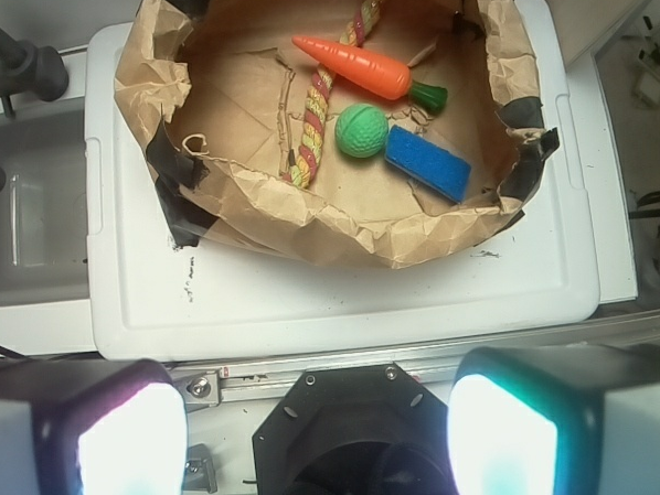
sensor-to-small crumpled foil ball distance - no small crumpled foil ball in this image
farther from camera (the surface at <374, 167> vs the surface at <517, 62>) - the surface at <374, 167>
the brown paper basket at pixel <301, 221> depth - 19.0 cm
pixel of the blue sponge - <428, 163>
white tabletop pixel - <336, 299>
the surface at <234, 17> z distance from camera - 30.6 cm
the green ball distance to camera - 28.0 cm
